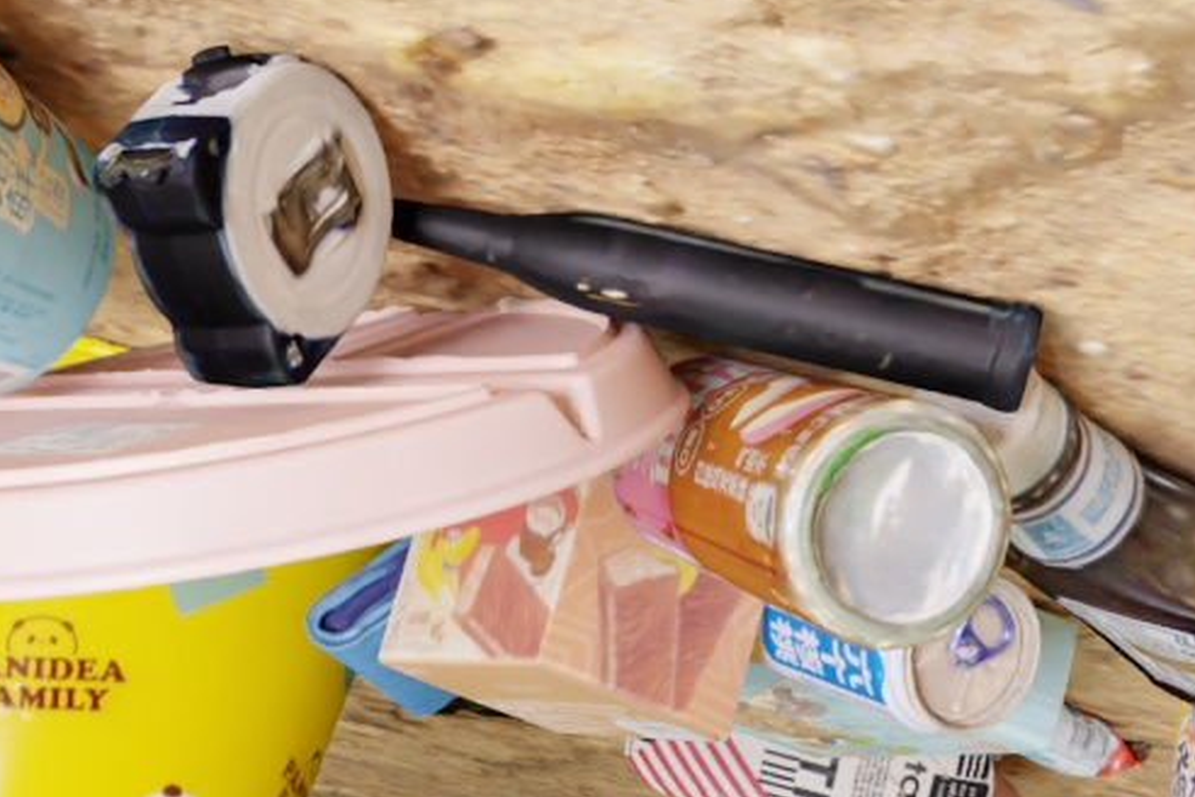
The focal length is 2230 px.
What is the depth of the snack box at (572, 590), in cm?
70.2
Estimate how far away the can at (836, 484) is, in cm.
56.4
